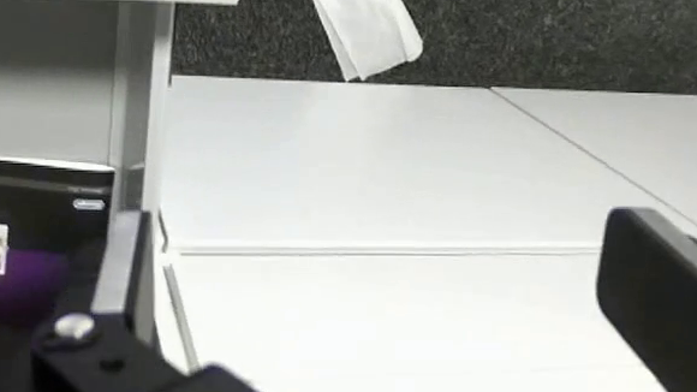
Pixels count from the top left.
Is the spot at pixel <430, 375> further away from the camera than the spot at pixel <696, 141>? Return a boolean.
Answer: false
From where this photo was taken, how far away is the spot at pixel <66, 72>?
Answer: I'd estimate 57.8 centimeters.
Which is more close to camera, the spot at pixel <578, 27> or the spot at pixel <561, 369>?
Answer: the spot at pixel <561, 369>
Depth order question: does the spot at pixel <308, 307> come after the spot at pixel <6, 146> going away from the camera? Return a boolean.
Answer: true
